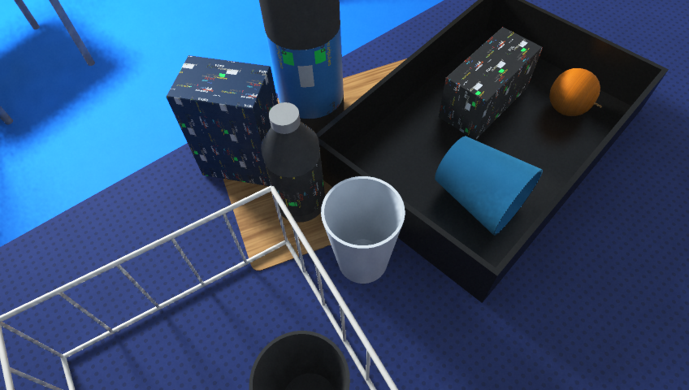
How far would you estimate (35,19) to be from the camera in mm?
2156

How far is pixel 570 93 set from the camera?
652 millimetres

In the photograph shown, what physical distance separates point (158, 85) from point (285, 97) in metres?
1.512

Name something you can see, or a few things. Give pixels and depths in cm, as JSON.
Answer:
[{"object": "bottle", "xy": [293, 162], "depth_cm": 52.5}, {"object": "box", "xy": [488, 82], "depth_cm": 63.2}, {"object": "cup", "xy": [487, 181], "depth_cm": 54.9}]

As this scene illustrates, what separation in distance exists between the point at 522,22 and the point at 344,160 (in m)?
0.373

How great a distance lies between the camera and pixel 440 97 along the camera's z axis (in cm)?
72.2

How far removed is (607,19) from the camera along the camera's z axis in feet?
2.652

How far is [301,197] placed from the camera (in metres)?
0.577

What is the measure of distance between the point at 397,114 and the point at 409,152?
0.219 ft

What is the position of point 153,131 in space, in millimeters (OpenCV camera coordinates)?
(-695, -233, 1849)

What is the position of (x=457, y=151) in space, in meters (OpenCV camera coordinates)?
(0.128, -0.049, 0.574)

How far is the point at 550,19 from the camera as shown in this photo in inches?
27.74

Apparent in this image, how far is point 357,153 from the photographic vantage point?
67.3cm

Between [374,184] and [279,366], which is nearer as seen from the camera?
[279,366]

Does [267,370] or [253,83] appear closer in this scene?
[267,370]

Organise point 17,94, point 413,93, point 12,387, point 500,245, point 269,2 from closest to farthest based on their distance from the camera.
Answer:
1. point 12,387
2. point 269,2
3. point 500,245
4. point 413,93
5. point 17,94

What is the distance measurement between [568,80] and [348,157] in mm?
301

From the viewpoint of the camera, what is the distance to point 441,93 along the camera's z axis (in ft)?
2.386
